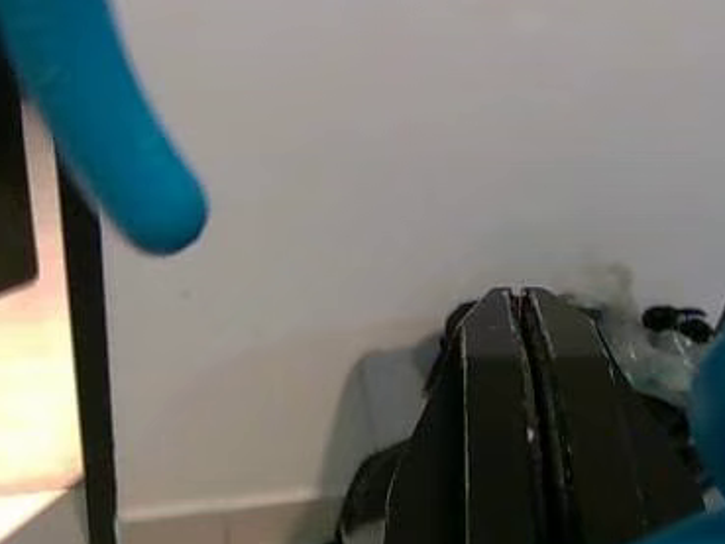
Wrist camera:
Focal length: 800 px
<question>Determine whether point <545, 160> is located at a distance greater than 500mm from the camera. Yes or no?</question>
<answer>yes</answer>
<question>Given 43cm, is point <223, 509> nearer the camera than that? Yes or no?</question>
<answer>no</answer>
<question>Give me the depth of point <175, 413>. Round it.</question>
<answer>88cm</answer>
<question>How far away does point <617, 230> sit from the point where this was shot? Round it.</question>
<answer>85cm</answer>
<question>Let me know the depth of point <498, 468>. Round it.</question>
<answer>7cm</answer>
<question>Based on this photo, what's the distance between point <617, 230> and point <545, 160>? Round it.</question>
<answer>14cm</answer>
